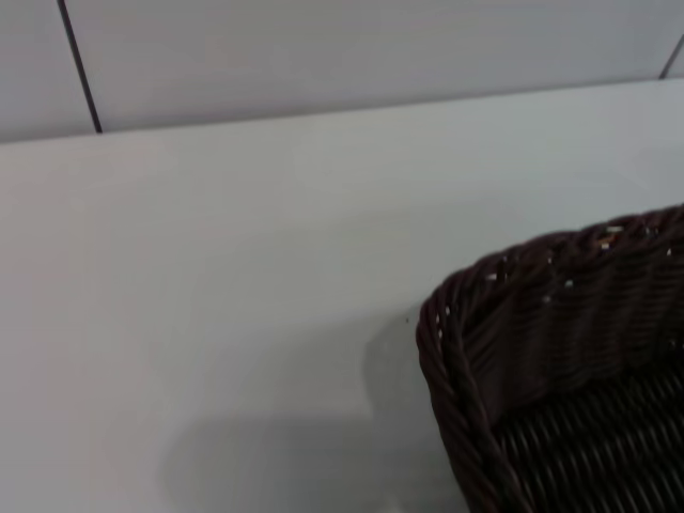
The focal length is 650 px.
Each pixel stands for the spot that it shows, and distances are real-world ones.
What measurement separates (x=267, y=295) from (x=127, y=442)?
0.11m

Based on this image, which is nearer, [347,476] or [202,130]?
[347,476]

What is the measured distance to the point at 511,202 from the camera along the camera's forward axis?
17.78 inches

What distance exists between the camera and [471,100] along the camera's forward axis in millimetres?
536

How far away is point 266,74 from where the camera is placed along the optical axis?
1.602ft

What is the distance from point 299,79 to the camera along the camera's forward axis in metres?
0.50

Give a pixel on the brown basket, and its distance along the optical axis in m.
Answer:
(556, 342), 0.336 m

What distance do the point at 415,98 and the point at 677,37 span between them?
0.755ft

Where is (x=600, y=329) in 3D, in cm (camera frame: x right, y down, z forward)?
(13.8, 3.7, 34.3)

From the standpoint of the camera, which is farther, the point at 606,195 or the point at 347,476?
the point at 606,195

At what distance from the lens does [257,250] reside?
40.8 centimetres

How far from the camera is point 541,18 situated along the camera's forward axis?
0.51 metres

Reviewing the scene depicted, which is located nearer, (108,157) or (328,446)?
(328,446)

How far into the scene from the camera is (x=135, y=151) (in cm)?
46.6

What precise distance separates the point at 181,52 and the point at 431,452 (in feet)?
1.03

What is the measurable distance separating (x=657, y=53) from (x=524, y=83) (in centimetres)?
12.0

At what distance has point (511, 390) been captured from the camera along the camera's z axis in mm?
335

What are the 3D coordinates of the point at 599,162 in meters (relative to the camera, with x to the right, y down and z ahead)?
(0.195, -0.071, 0.485)
